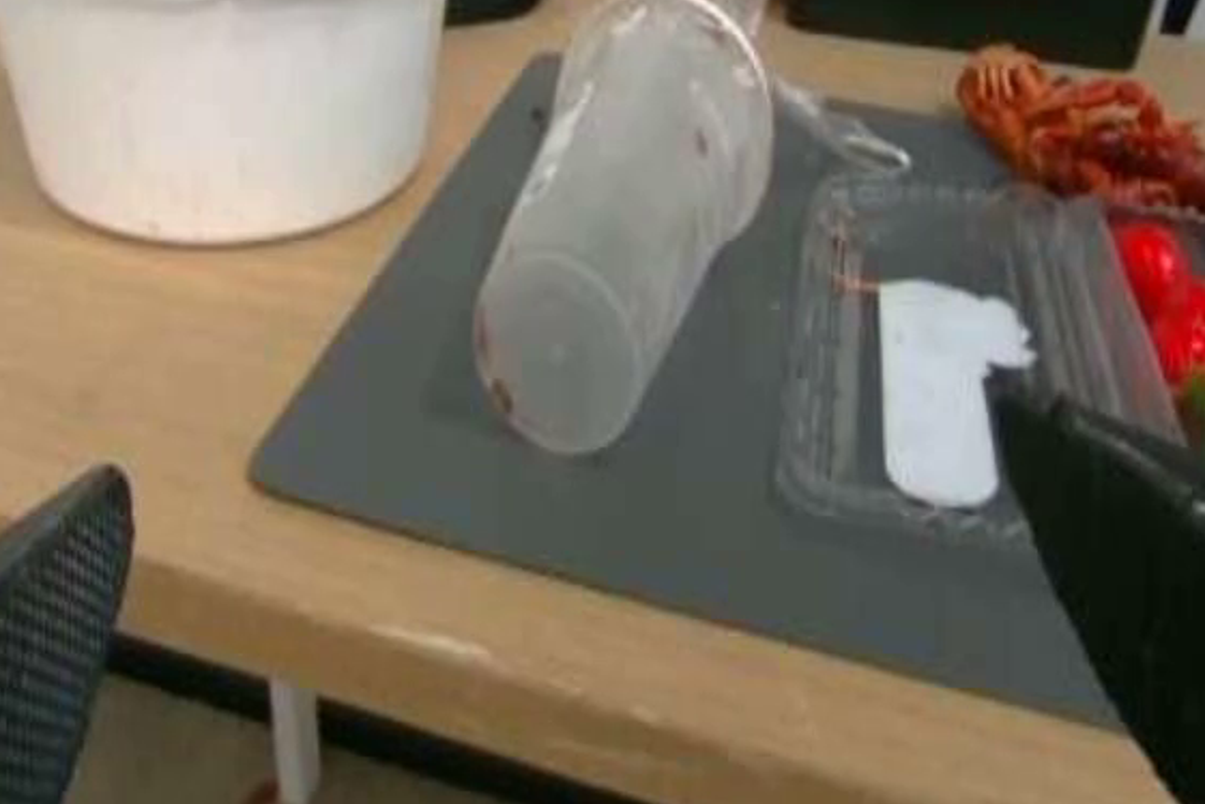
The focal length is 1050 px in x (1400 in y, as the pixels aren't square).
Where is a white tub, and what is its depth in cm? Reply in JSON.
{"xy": [215, 13], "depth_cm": 38.6}
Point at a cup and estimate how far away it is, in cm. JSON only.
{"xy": [654, 164], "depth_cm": 34.8}
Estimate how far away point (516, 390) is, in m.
0.335
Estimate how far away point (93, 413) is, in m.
0.351
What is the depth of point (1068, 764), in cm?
25.3
